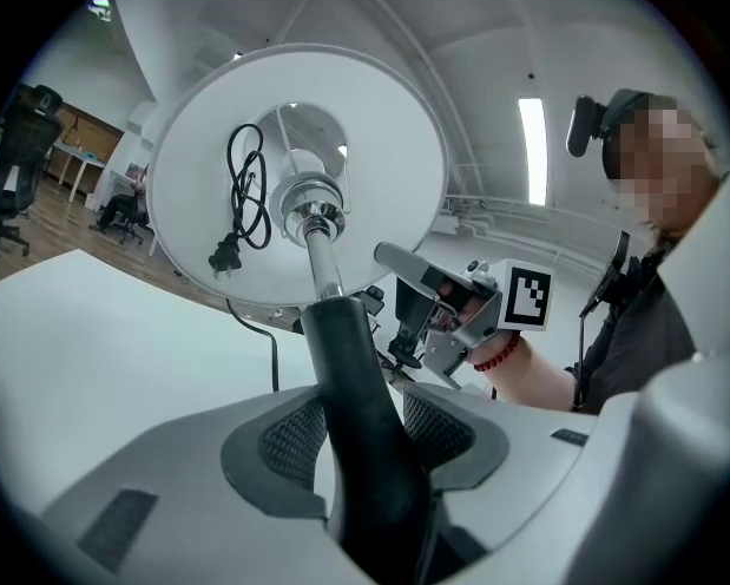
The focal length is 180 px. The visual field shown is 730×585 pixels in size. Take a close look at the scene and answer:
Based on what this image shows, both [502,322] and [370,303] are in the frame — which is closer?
[502,322]

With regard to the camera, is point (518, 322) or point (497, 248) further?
point (497, 248)

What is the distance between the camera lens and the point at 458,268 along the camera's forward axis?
3079 mm

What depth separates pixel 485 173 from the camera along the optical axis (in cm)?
214.8

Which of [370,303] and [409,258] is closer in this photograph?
[409,258]

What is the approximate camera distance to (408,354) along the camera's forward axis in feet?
9.409

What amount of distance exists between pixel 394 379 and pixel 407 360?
16.09 inches

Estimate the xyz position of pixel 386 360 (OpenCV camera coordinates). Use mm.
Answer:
(381, 1215, 3048)

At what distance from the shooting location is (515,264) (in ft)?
0.439

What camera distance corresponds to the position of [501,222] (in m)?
2.466

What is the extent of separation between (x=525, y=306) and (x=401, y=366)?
2.946 metres

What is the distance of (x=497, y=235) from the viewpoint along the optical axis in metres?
2.311

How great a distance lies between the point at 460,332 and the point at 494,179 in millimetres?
3281

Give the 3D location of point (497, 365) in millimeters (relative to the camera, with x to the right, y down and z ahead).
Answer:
(147, 80, 164)

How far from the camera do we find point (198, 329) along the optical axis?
30.3 centimetres

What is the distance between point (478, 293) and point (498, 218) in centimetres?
344.4

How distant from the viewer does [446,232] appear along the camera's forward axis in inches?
129.06
